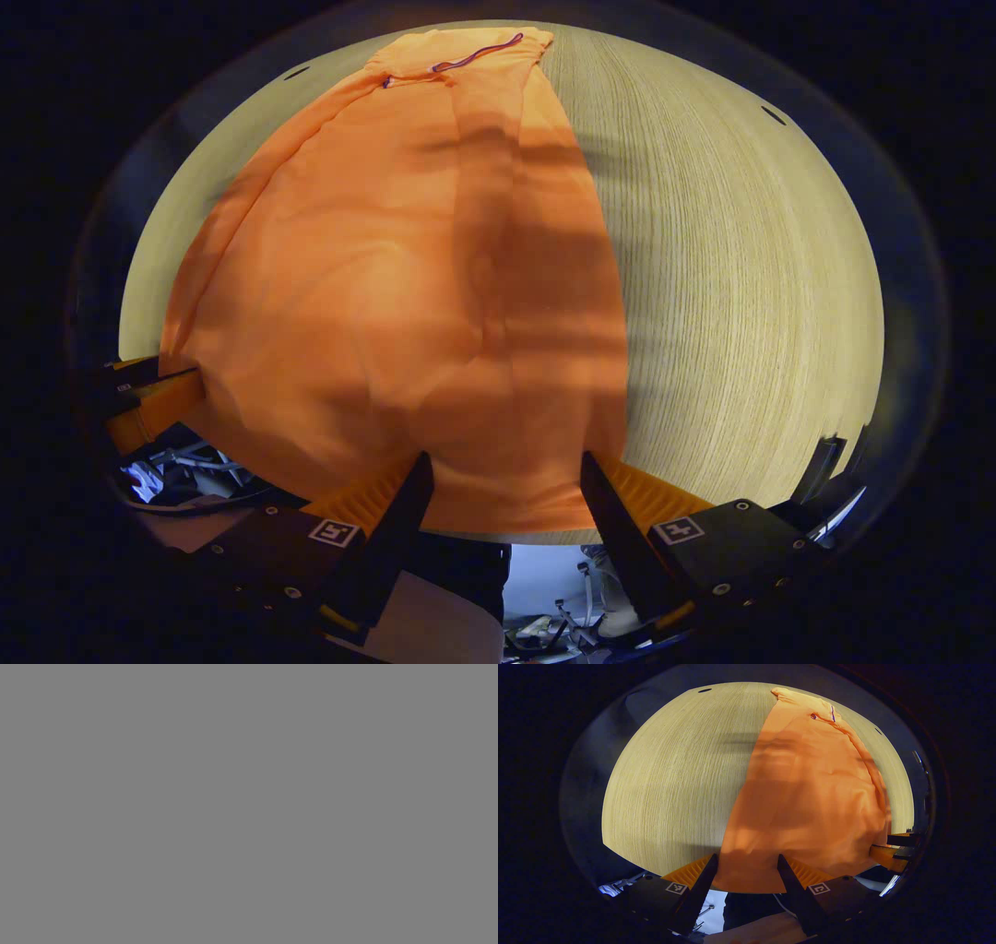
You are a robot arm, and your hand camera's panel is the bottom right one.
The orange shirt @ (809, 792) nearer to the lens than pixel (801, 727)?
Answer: Yep
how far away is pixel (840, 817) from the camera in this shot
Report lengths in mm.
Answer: Approximately 146 millimetres
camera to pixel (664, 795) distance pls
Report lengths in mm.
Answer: Approximately 160 millimetres
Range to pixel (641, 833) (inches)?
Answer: Approximately 5.8 inches
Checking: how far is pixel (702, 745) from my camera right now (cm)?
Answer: Approximately 17.4 centimetres
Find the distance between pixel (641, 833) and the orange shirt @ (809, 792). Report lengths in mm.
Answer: Approximately 270 millimetres
